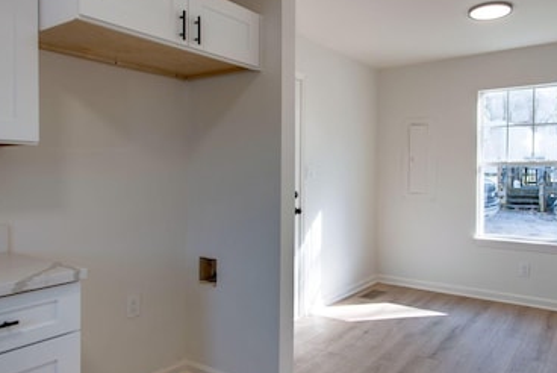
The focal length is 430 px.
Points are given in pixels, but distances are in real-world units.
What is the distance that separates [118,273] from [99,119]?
86 cm

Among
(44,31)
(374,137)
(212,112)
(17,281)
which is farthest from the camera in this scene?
(374,137)

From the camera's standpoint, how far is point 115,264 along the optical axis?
2593 mm

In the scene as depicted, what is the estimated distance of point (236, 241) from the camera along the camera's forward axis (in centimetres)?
265

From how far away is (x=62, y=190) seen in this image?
2.34 metres

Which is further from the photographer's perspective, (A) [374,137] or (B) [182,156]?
(A) [374,137]

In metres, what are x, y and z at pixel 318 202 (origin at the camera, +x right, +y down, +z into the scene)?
(0.40, 0.14, 4.14)

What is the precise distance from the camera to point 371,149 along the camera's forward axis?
4.91 meters

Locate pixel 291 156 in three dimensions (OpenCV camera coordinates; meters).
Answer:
(0.08, -0.17, 2.47)

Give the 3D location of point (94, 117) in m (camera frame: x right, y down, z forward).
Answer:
(-0.96, -0.38, 2.44)

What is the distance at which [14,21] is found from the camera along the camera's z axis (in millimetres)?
1748

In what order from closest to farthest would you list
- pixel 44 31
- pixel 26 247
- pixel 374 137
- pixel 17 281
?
pixel 17 281 < pixel 44 31 < pixel 26 247 < pixel 374 137

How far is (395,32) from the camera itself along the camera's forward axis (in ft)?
11.7

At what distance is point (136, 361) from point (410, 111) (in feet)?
11.6

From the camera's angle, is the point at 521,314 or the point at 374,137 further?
the point at 374,137

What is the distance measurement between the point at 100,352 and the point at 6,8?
1756 mm

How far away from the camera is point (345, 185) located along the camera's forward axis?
451 centimetres

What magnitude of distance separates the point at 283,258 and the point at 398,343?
56.9 inches

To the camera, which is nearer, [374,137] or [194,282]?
[194,282]

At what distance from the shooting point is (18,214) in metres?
2.17

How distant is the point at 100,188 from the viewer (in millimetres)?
2493

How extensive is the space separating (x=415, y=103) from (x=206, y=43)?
3100 mm

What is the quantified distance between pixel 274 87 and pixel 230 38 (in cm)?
34
